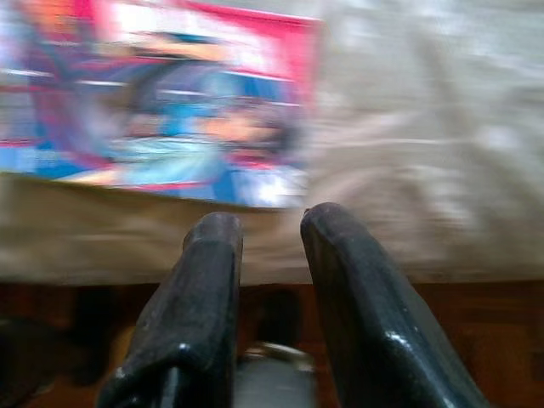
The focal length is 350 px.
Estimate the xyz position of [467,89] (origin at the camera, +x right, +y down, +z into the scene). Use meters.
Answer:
(0.130, -0.071, 0.221)

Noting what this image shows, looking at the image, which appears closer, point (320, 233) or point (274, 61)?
point (320, 233)

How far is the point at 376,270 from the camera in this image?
0.208 ft

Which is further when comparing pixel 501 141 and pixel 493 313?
pixel 493 313

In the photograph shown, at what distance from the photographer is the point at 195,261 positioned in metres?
0.066

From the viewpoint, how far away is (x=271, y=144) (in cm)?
21.7

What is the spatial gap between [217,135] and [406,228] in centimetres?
15.0

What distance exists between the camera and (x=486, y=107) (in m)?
0.220

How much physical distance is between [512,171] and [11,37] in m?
0.340

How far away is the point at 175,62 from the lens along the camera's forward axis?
21.5 centimetres

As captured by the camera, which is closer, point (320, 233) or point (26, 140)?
point (320, 233)

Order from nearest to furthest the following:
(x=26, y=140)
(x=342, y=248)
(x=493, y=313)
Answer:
(x=342, y=248), (x=26, y=140), (x=493, y=313)

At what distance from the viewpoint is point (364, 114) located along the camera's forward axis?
0.732 feet

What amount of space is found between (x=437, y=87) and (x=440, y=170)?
0.055 metres

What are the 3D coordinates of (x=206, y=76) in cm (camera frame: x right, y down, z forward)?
(-4.0, -7.7, 21.4)

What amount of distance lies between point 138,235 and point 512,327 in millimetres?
1008

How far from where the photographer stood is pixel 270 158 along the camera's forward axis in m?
0.218

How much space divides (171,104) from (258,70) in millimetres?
59

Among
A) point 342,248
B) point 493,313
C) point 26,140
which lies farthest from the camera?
point 493,313

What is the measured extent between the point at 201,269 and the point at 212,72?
0.179 m

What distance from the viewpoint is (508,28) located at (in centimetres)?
22.0

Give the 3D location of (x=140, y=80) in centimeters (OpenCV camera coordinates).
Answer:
(-8.2, -7.5, 21.4)

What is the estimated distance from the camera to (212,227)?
79mm
